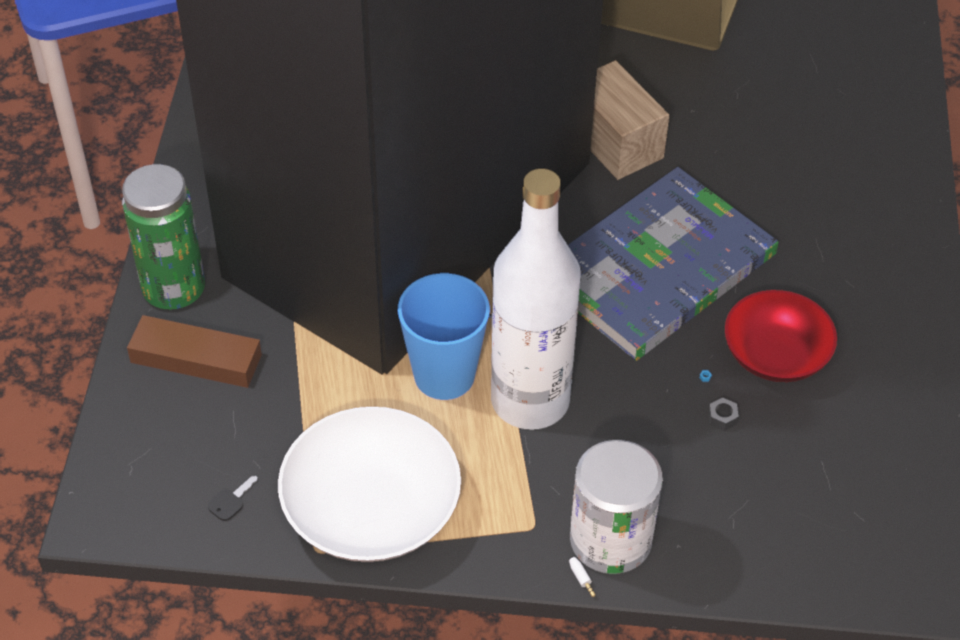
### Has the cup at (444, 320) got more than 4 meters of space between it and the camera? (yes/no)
no

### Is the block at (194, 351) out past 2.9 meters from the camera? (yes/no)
no

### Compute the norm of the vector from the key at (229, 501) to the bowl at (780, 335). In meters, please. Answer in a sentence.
The 3D distance between the key at (229, 501) and the bowl at (780, 335) comes to 0.56 meters.

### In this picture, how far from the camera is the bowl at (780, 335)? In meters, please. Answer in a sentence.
The camera is separated from the bowl at (780, 335) by 1.74 meters.

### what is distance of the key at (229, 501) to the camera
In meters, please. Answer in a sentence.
The key at (229, 501) lies at roughly 1.61 meters from the camera.

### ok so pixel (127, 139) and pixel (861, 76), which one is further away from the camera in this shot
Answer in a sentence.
Of the two, pixel (127, 139) and pixel (861, 76), the farther is pixel (127, 139).

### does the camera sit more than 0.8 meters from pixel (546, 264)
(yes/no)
yes

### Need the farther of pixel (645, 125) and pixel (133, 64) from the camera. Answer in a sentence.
Of pixel (645, 125) and pixel (133, 64), the more distant from the viewpoint is pixel (133, 64).

